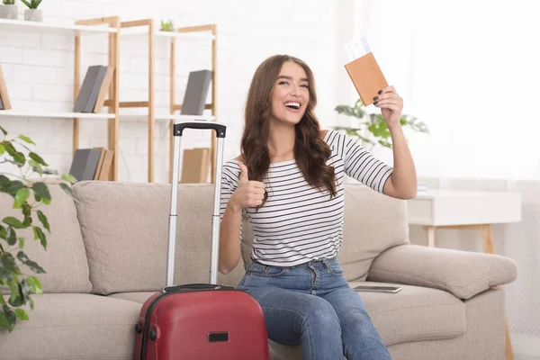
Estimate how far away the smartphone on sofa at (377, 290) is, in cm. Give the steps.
Edge pixels: (353, 289), (401, 289)
True span ≈ 16.1 cm
Apparent span = 401 - 353 = 48 px
Focal length ≈ 860 px
Depth = focal length × true span / apparent span = 860 × 16.1 / 48 = 288.5 cm
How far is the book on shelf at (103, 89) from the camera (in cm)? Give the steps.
Edge pixels: (111, 66), (97, 113)
True span ≈ 24.2 cm
Apparent span = √((111 - 97)² + (113 - 66)²) = 49 px
Depth = focal length × true span / apparent span = 860 × 24.2 / 49 = 424.7 cm
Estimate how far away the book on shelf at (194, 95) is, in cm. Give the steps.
Edge pixels: (202, 69), (192, 115)
True span ≈ 25.2 cm
Apparent span = √((202 - 192)² + (115 - 69)²) = 47 px
Depth = focal length × true span / apparent span = 860 × 25.2 / 47 = 461.1 cm
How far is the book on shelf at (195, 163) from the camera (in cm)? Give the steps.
Edge pixels: (195, 147), (195, 183)
True span ≈ 19.1 cm
Apparent span = 183 - 147 = 36 px
Depth = focal length × true span / apparent span = 860 × 19.1 / 36 = 456.3 cm
